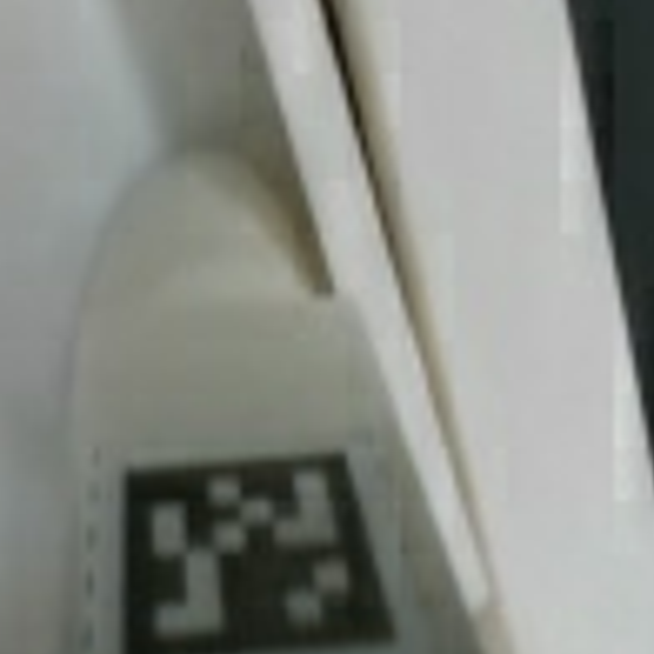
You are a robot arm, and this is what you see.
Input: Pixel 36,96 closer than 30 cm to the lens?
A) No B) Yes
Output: B)
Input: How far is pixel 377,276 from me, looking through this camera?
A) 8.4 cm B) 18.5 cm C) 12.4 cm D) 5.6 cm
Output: C)
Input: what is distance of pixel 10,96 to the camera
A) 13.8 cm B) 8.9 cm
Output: A)
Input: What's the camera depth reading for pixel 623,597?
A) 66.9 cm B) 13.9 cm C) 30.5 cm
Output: B)
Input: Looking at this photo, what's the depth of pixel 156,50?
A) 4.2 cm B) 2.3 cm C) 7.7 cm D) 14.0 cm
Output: D)
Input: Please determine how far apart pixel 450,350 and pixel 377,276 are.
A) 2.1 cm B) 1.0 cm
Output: B)
